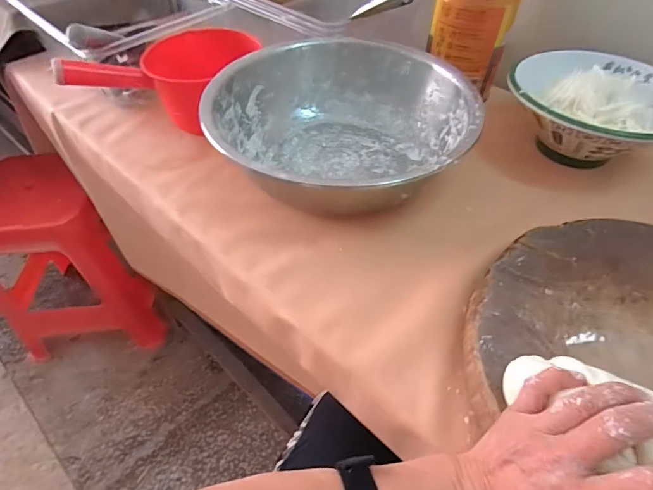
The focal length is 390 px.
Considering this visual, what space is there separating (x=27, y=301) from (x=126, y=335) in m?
0.306

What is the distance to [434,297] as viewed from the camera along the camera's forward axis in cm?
40.1

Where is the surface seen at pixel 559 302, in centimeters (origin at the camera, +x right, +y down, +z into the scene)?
(22.0, 5.5, 37.2)

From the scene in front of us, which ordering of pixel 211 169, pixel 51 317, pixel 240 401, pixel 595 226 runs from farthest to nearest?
pixel 51 317, pixel 240 401, pixel 211 169, pixel 595 226

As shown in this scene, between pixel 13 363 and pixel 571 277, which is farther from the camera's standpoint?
pixel 13 363

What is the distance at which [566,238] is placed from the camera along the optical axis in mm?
423

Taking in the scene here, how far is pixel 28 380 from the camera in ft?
3.601

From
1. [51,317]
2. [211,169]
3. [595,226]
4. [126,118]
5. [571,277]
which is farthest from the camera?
[51,317]

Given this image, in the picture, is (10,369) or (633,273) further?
(10,369)

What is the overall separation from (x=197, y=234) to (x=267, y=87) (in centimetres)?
26.7

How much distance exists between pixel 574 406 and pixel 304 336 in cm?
23.5

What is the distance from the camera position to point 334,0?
0.821 meters

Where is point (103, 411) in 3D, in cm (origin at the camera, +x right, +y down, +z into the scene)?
(-58.7, 43.9, 103.8)

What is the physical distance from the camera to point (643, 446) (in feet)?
0.743

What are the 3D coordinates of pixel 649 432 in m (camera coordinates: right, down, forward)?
(0.181, 0.105, 0.220)

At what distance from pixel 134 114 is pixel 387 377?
1.950 ft

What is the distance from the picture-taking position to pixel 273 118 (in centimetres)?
61.3

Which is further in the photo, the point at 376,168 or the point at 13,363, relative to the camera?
the point at 13,363

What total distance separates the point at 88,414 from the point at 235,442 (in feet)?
1.315

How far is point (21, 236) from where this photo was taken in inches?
34.23

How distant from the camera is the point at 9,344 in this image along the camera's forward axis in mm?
1160

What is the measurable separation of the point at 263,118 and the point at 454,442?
495 millimetres

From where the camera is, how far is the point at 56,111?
0.670 meters
